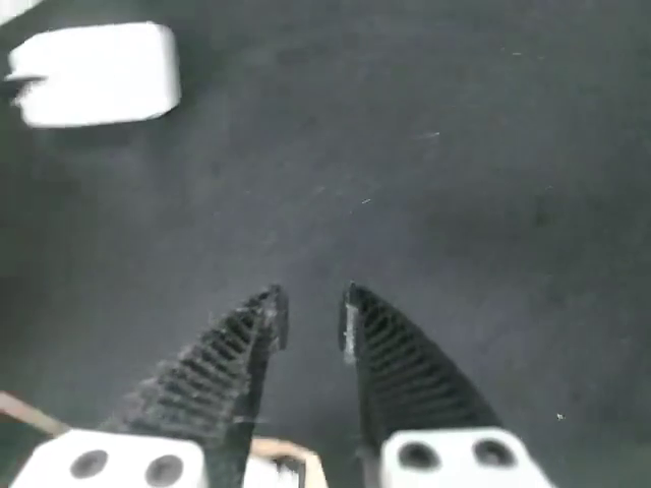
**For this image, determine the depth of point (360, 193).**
0.20 metres

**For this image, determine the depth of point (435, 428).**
0.08 metres

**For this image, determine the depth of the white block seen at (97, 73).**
0.18 metres

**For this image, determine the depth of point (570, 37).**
0.18 metres

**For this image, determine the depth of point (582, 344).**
0.22 metres

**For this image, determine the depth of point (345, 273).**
0.21 metres

